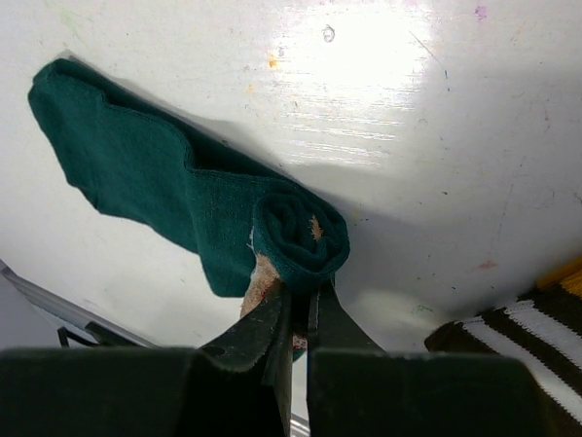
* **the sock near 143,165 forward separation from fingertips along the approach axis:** 0.050 m.
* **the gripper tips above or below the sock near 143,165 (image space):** Below.
